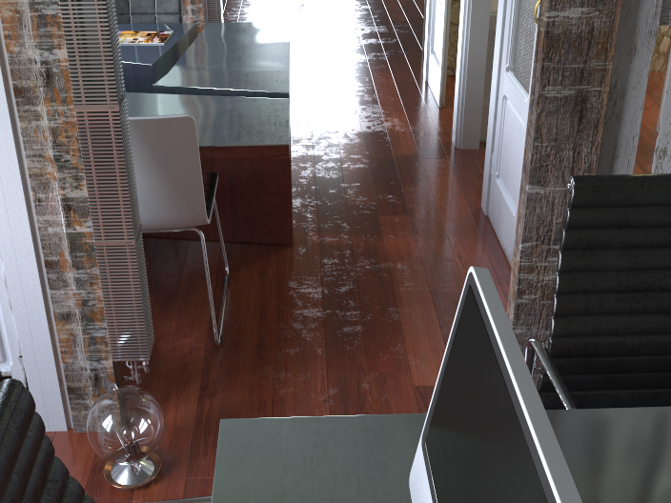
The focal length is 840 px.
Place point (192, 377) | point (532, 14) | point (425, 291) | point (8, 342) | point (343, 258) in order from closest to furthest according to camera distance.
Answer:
1. point (8, 342)
2. point (192, 377)
3. point (532, 14)
4. point (425, 291)
5. point (343, 258)

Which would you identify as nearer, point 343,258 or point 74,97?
point 74,97

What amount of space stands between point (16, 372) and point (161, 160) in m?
0.78

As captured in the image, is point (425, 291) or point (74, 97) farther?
point (425, 291)

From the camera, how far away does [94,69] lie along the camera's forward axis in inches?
81.5

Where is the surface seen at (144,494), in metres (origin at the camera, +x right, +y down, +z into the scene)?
(-0.55, 0.69, 2.45)

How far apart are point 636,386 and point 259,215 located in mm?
1955

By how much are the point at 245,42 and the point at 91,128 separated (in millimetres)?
2116

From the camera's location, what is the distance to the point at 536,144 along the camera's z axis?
2153 millimetres

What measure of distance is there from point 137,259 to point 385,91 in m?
3.39

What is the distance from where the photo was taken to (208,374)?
115 inches

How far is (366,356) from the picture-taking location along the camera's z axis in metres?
3.01

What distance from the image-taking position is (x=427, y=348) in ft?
10.0

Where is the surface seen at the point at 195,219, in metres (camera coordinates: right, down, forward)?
(-0.47, -0.11, 2.83)

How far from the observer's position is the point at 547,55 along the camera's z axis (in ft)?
6.68

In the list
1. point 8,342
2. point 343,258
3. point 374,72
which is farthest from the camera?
point 374,72

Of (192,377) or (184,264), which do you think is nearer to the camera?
(192,377)

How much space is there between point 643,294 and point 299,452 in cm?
93

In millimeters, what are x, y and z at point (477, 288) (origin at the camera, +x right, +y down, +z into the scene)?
(192, 49, 1156)

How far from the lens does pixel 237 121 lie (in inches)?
126

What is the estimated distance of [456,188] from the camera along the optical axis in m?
4.20

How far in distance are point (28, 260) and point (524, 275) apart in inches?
54.7

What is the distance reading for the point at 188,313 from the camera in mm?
3244
